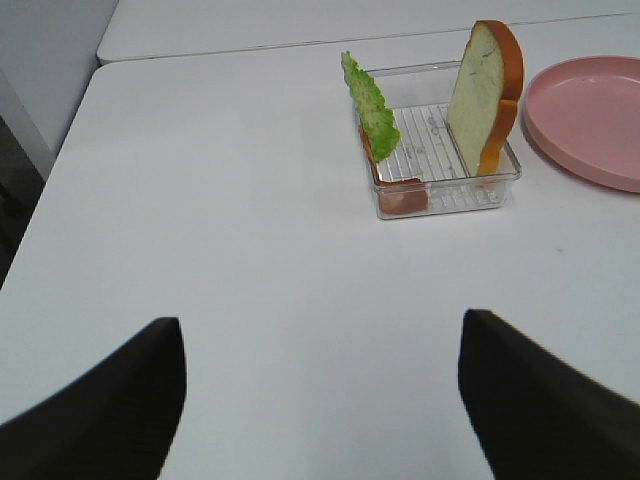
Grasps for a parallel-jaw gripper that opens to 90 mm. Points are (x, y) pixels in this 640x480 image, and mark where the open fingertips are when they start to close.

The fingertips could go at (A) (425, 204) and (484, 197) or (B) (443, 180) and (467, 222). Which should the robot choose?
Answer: B

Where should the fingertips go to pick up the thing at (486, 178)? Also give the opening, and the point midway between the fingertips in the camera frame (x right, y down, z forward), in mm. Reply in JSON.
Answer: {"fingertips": [[351, 169], [386, 165]], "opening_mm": 36, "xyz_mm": [52, -52, 502]}

